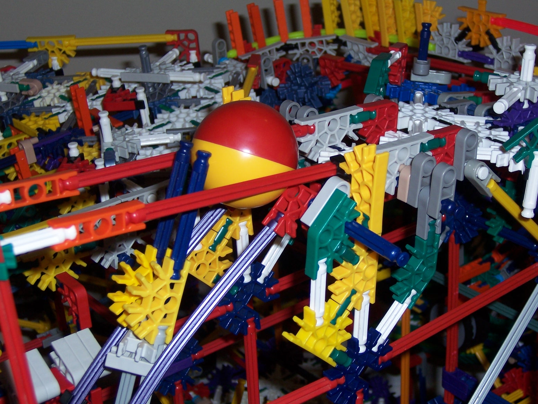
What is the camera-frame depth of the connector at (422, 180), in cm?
51.9
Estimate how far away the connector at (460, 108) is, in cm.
76.5
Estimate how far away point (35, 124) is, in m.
0.76
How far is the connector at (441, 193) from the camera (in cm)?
51.1
